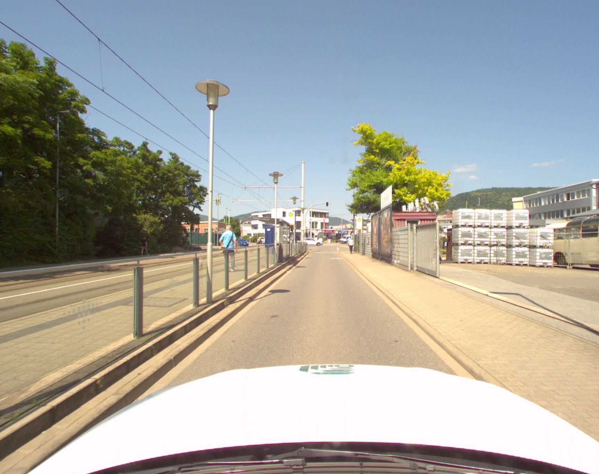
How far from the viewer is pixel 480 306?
679 cm

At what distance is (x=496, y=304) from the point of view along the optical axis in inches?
273

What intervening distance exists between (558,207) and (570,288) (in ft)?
243

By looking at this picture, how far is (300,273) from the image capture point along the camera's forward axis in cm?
1532

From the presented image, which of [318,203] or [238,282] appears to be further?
[318,203]

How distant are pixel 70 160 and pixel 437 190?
29467mm

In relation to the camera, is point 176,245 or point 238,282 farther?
point 176,245

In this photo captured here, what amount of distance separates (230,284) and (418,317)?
4814 mm

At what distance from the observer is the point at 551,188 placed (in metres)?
68.8

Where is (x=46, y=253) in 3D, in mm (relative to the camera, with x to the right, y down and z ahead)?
(-14962, 979, 21100)

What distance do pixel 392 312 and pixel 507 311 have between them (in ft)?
7.13

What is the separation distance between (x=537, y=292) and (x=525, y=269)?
8.55 metres

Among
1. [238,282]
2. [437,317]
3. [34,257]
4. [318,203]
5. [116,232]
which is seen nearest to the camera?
[437,317]

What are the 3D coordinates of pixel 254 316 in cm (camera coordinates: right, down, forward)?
(-89, 160, 692)

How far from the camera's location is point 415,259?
47.6 feet

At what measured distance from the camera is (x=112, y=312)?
6.07 m

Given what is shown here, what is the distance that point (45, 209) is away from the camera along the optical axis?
67.2ft

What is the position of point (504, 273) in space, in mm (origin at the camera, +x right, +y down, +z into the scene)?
(8681, 1506, 13609)

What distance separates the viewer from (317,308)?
24.6ft

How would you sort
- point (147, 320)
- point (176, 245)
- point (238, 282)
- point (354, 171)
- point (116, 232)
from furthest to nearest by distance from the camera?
point (176, 245) > point (354, 171) > point (116, 232) > point (238, 282) > point (147, 320)

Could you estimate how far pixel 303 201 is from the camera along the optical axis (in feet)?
126

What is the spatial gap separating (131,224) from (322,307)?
95.1ft

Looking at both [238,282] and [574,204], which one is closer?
[238,282]
